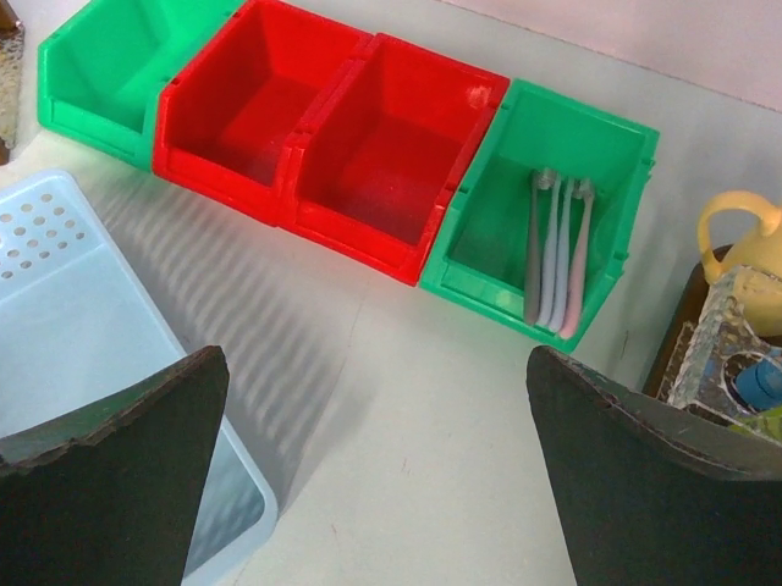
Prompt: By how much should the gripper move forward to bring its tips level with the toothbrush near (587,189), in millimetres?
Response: 268mm forward.

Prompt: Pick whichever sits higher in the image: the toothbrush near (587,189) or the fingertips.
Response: In the image, the toothbrush near (587,189) appears higher than the fingertips.

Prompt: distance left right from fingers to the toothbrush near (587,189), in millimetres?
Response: For the toothbrush near (587,189): 177mm to the right.

